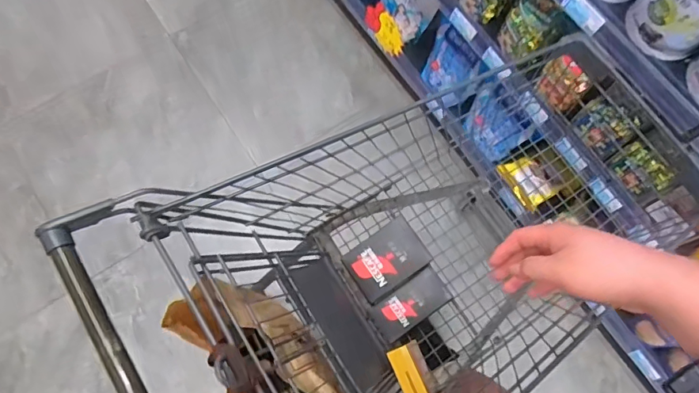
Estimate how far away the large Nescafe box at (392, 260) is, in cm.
96.5
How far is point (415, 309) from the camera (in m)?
0.94
